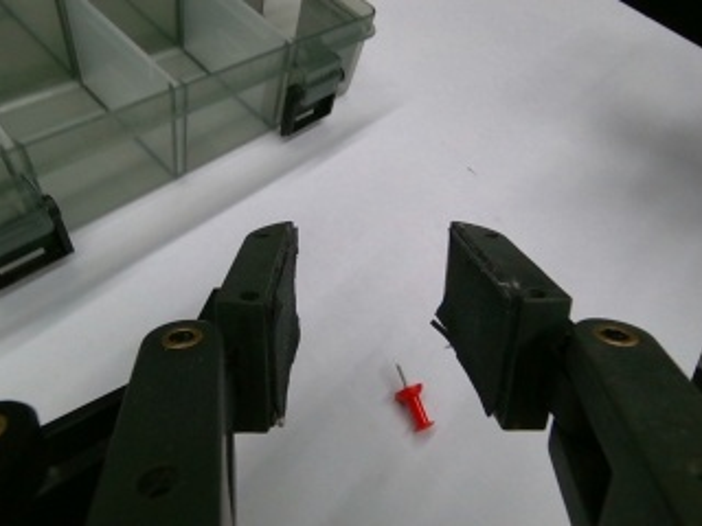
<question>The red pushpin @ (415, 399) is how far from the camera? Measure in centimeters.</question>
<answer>I'd say 14.6 cm.</answer>
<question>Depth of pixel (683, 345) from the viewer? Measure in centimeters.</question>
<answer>The camera is 19.8 cm from pixel (683, 345).</answer>
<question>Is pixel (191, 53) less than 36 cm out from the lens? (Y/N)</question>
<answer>Y.</answer>
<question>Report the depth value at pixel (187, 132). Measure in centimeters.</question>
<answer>Estimated at 15.8 cm.</answer>
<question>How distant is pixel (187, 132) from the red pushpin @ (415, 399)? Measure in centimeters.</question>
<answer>Just about 11.4 cm.</answer>
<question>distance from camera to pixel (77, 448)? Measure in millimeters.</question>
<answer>About 61 mm from the camera.</answer>
